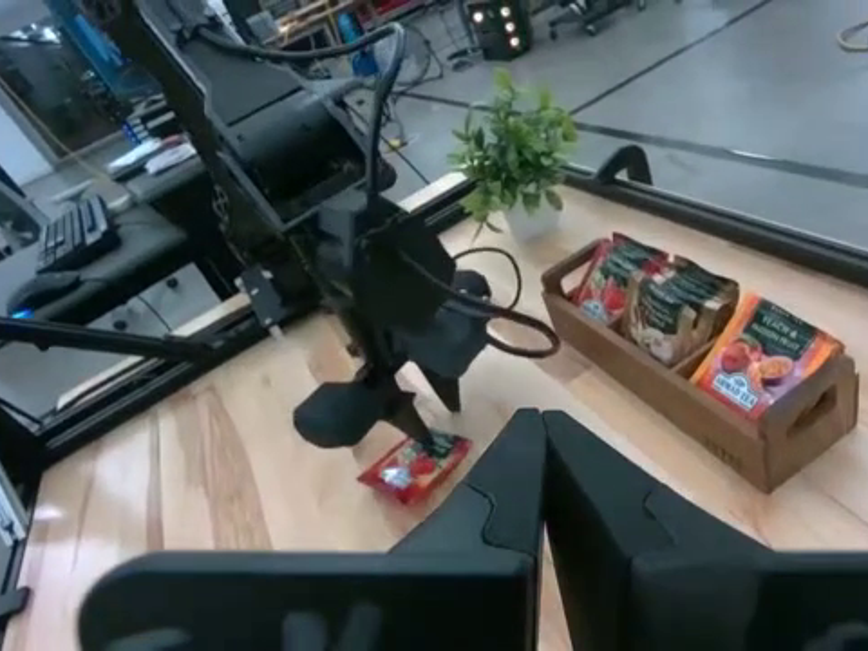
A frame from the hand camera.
Measured in 3D, the distance from the red packet at (407, 472) to the orange packet at (769, 351) is 28.0 centimetres.
The estimated depth of the wooden box at (769, 445) from the camera is 33.6 centimetres.
The orange packet at (769, 351) is roughly 5.7 centimetres across.
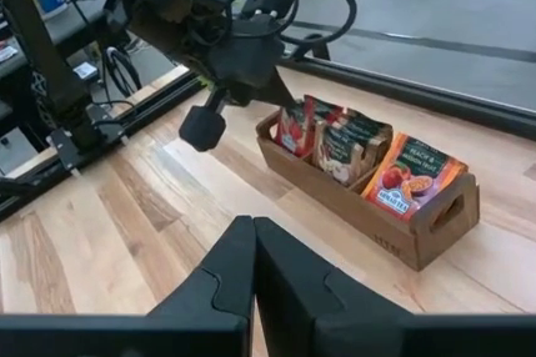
Measured in 3D, the distance from the orange packet at (419, 170) to the wooden box at (419, 240) is 6.2 centimetres.
The estimated depth of the wooden box at (419, 240) from the camera is 33.6 centimetres.
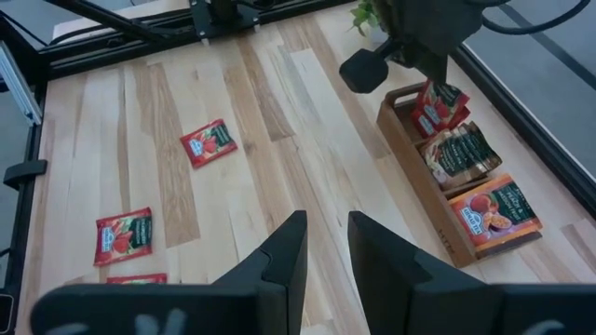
Measured in 3D, the distance from the wooden box at (394, 121) to the red tea sachet at (123, 229) is 40.0 centimetres.
The estimated depth of the wooden box at (394, 121) from the camera is 42.3 centimetres.
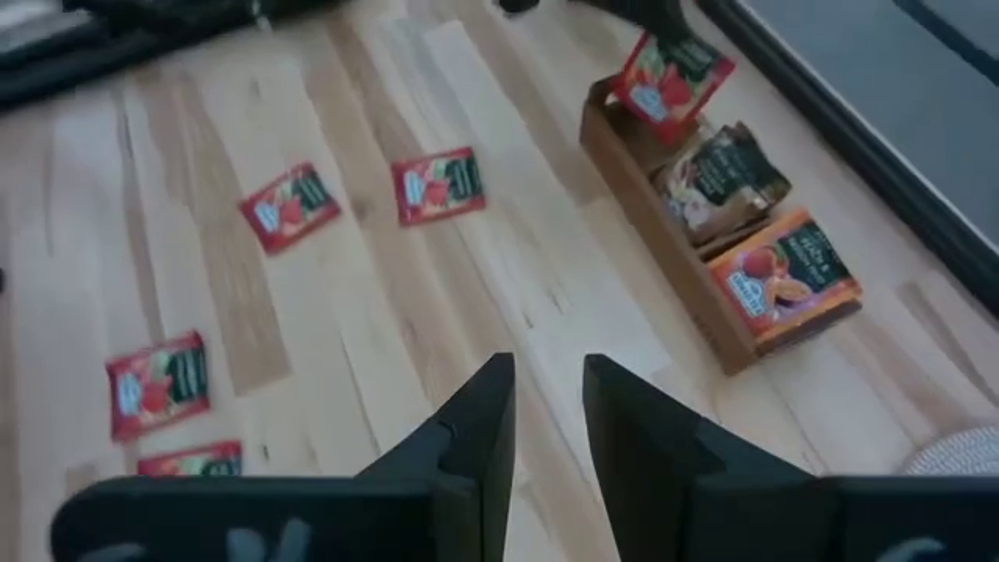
Measured in 3D, the distance from the orange packet at (785, 280) to the red square strawberry tea sachet at (439, 184) is 28.1 centimetres.
The estimated depth of the red square strawberry tea sachet at (439, 184) from the camera is 44.8 centimetres.
